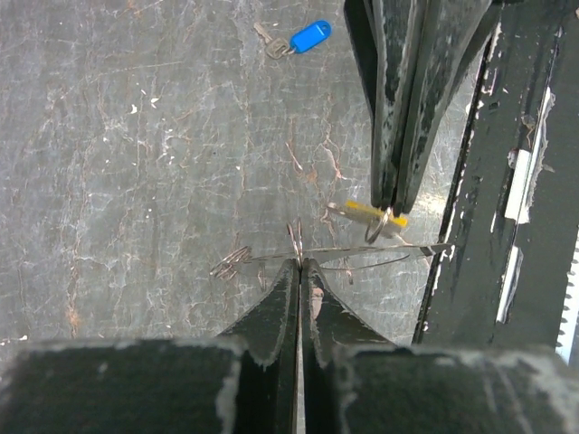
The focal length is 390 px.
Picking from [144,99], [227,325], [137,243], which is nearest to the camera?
[227,325]

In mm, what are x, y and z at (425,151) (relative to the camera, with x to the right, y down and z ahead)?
(34, -16, 95)

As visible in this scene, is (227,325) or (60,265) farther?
(60,265)

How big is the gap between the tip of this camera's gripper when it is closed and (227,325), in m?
0.258

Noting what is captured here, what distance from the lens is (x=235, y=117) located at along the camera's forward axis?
1.380 ft

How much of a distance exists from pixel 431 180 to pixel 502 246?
90 millimetres

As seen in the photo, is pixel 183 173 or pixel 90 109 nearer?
pixel 183 173

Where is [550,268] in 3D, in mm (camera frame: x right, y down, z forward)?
(239, 47, 345)

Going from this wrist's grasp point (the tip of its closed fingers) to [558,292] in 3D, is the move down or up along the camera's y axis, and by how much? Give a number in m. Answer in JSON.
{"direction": "down", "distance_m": 0.049}

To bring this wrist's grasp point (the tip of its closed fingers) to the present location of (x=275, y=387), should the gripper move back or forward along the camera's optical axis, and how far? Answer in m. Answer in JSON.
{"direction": "back", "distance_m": 0.104}

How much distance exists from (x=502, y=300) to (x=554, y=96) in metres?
0.208

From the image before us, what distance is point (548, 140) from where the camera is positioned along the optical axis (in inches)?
14.40

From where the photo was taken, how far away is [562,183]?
1.170ft

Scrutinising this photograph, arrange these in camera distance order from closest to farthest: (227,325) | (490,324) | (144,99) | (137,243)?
1. (490,324)
2. (227,325)
3. (137,243)
4. (144,99)

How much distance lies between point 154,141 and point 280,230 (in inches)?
6.76

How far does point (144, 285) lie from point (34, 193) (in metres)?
0.168

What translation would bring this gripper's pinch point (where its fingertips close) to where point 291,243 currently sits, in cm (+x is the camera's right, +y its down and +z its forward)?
(-0.2, 0.7, 23.9)

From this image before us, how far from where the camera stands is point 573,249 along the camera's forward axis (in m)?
0.345

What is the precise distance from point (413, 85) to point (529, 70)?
0.382 m

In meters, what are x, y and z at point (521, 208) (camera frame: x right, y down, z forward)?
(0.220, -0.008, 0.359)

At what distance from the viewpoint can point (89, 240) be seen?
421 mm

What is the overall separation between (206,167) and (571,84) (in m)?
0.376

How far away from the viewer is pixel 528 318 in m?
0.340

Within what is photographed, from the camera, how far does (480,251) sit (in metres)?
0.359

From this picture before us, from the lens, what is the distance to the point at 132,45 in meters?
0.455

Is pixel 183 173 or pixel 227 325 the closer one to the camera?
pixel 227 325

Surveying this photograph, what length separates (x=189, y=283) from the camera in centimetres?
39.6
